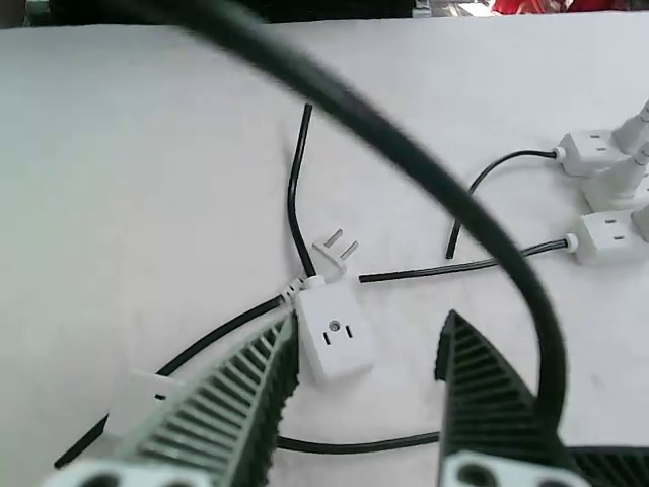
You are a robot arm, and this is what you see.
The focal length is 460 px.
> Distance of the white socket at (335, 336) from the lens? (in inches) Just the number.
8.4
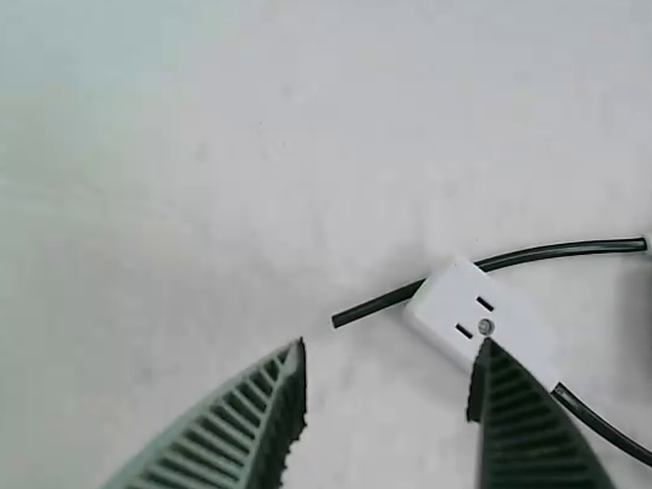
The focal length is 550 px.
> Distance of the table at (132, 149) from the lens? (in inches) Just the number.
8.0
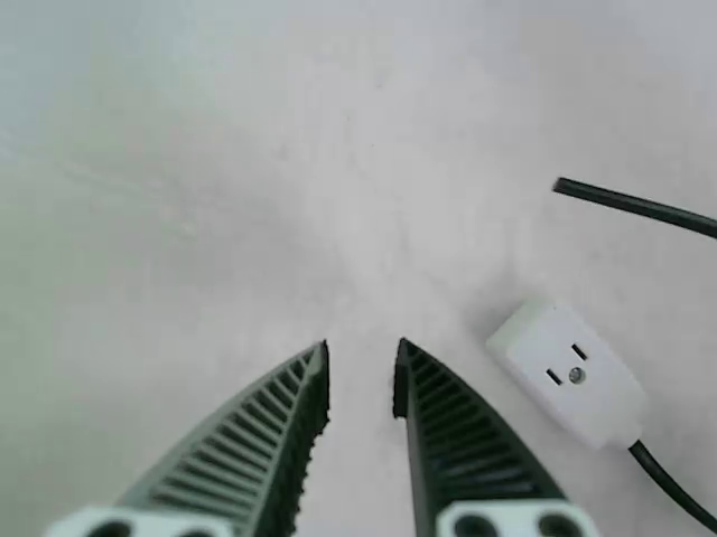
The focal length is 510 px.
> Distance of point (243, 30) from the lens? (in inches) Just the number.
6.9
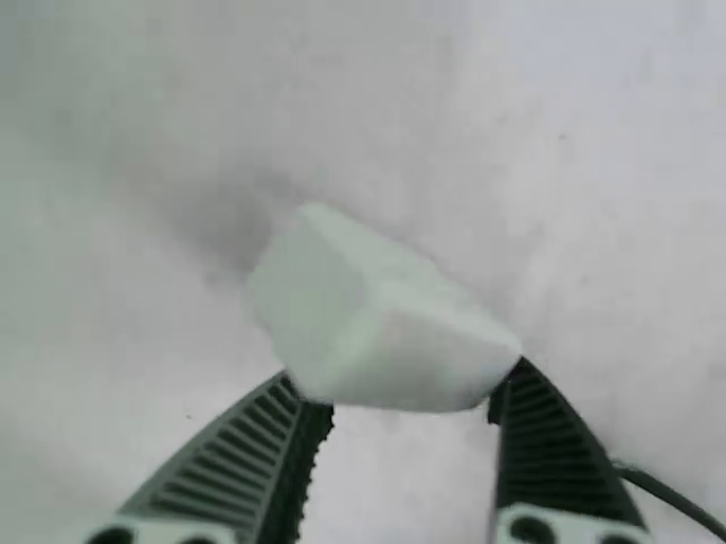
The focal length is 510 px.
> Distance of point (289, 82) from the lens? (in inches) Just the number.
3.2
